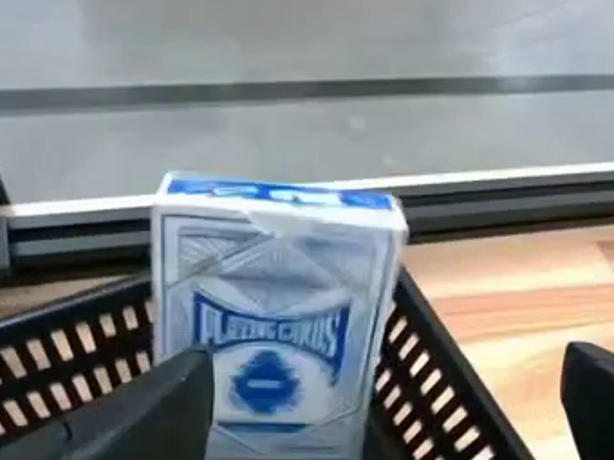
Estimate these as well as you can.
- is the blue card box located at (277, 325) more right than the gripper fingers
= no
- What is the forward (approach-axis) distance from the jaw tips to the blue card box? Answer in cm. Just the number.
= 5.7
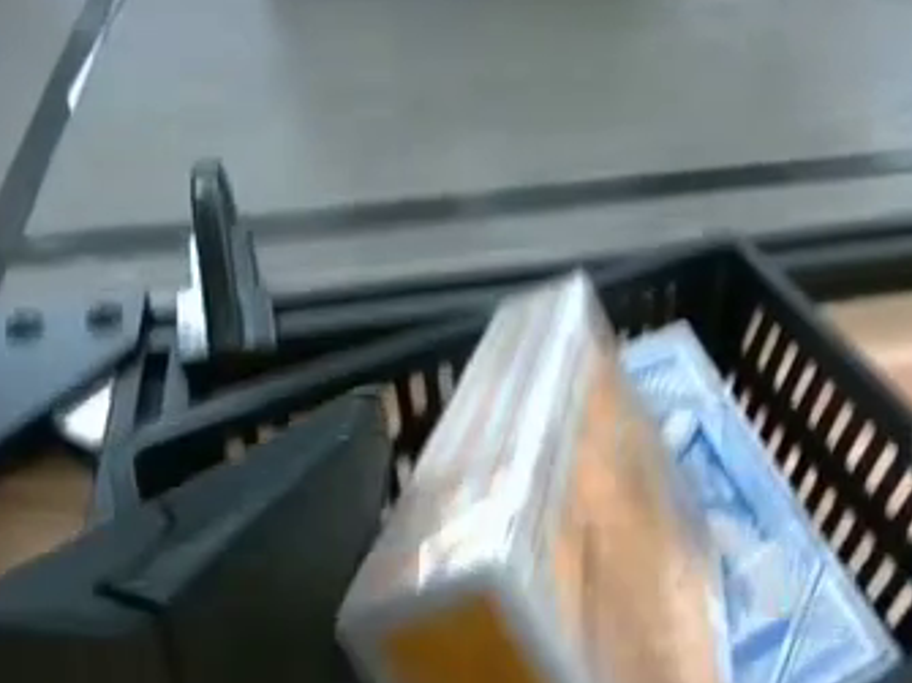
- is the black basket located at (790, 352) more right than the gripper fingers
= yes
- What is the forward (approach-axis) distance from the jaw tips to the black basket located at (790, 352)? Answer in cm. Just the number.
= 10.9
